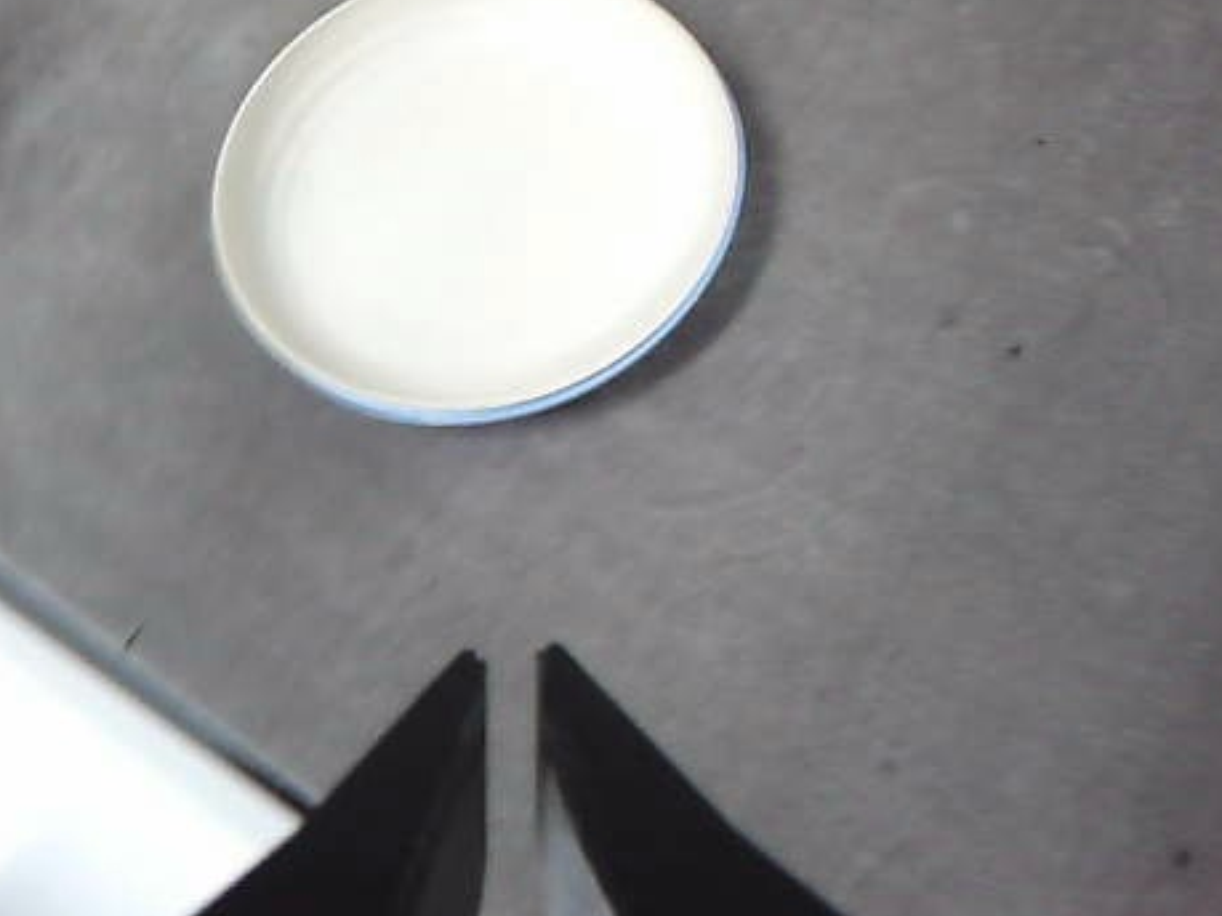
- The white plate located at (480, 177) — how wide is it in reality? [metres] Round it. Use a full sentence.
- From the image, the width of the white plate located at (480, 177) is estimated at 0.20 m.
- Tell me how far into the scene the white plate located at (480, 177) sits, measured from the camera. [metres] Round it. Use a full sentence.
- Seen from the camera, the white plate located at (480, 177) lies at a depth of 0.48 m.
